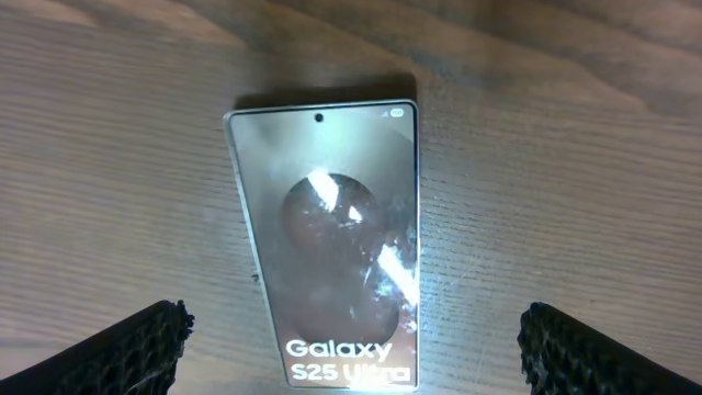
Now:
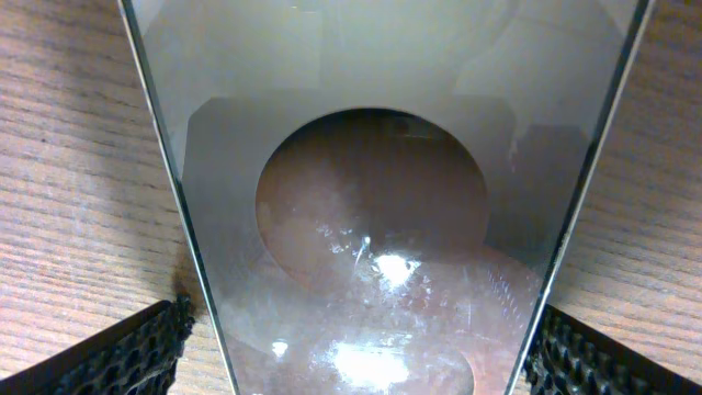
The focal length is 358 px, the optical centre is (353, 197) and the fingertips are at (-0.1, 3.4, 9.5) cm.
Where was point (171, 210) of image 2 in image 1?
[242, 221]
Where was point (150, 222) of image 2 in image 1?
[234, 228]
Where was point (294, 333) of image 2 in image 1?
[302, 282]
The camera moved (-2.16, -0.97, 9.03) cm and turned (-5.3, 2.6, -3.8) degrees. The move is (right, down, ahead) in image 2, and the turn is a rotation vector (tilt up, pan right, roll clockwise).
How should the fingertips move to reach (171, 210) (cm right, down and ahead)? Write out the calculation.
Same point in image 1: (242, 221)
Lens distortion: small
Corrected for the turn = (242, 221) rotated by (5.3, -2.6, 3.8) degrees = (224, 180)
Parallax in x = 224 - 171 = 53 px
Pixels from centre = 224 - 353 = -129 px
Depth = (focal length * move right - pixels from centre * move ahead) / parallax = (358 * (-2.16) - (-129) * 9.03) / 53 = (-773.28 - (-1164.87)) / 53 = 391.59 / 53 = 7.4 cm
Right of the camera = (x - centre x) * depth / focal length = (171 - 353) * 7.4 / 358 = -3.8 cm
Down from the camera = (y - centre y) * depth / focal length = (210 - 197) * 7.4 / 358 = 0.3 cm
Offset = (right, down, depth) - fingertips = (-3.8, 0.3, 7.4) - (-0.1, 3.4, 9.5) = (-3.7, -3.1, -2.1) cm
Between the fingers? no
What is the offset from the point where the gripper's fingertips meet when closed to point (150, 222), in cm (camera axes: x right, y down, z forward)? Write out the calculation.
Same point in image 1: (234, 228)
Lens distortion: small
Corrected for the turn = (234, 228) rotated by (5.3, -2.6, 3.8) degrees = (215, 186)
Parallax in x = 215 - 150 = 65 px
Pixels from centre = 215 - 353 = -138 px
Depth = (focal length * move right - pixels from centre * move ahead) / parallax = (358 * (-2.16) - (-138) * 9.03) / 65 = (-773.28 - (-1246.14)) / 65 = 472.86 / 65 = 7.3 cm
Right of the camera = (x - centre x) * depth / focal length = (150 - 353) * 7.3 / 358 = -4.1 cm
Down from the camera = (y - centre y) * depth / focal length = (222 - 197) * 7.3 / 358 = 0.5 cm
Offset = (right, down, depth) - fingertips = (-4.1, 0.5, 7.3) - (-0.1, 3.4, 9.5) = (-4.0, -2.9, -2.2) cm
Between the fingers? no
